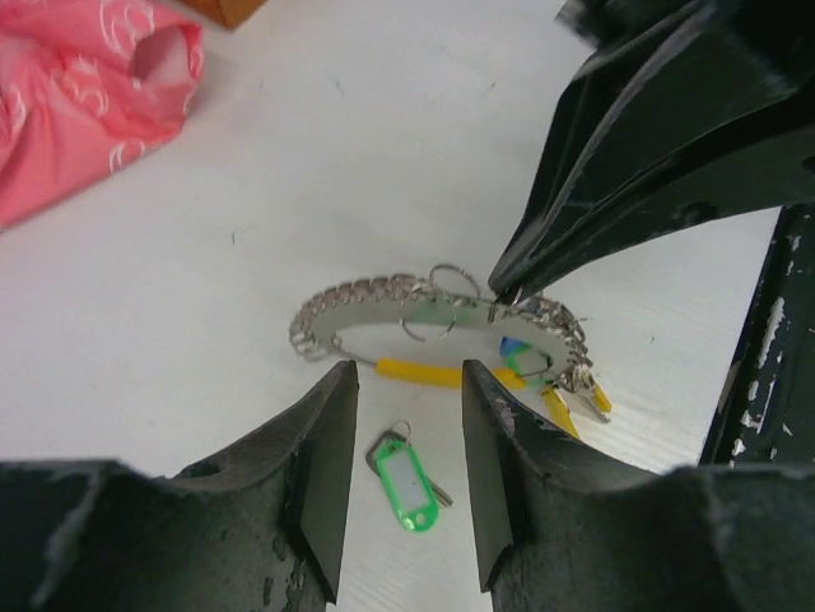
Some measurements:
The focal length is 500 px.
distance gripper fingertips→the green tag at pixel <409, 490> (millimetres)? Number only.

139

